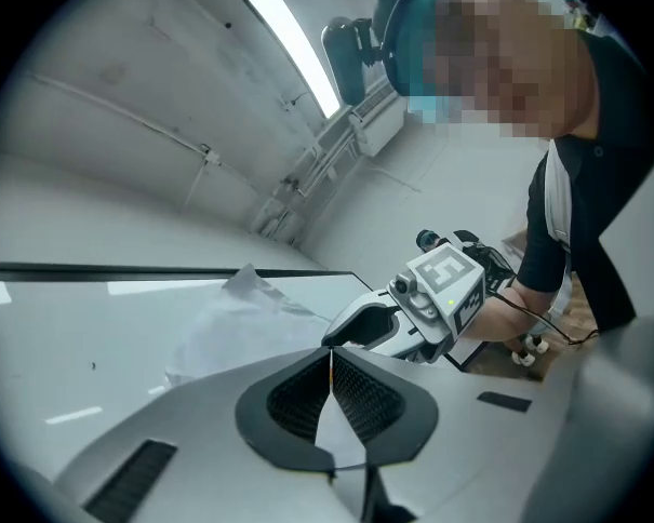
Relative to the camera, point (370,171) is deeper than point (262,205) by 654 mm.
The distance between the lens and point (240,258) is 1148 mm.
The camera is separated from the paper at (243,323) by 164 mm.
